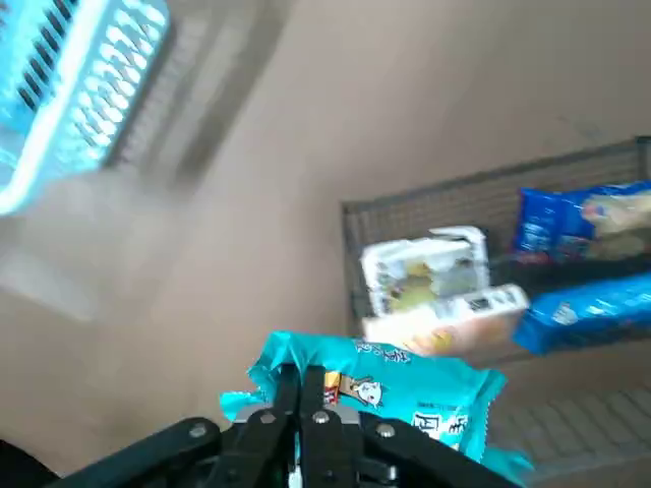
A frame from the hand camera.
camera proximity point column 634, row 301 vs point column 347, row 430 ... point column 347, row 430
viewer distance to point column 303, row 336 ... 0.16 m
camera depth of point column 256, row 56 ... 0.51 m
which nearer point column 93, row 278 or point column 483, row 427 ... point column 483, row 427
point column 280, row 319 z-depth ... 0.61 m
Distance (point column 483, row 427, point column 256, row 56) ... 0.51 m
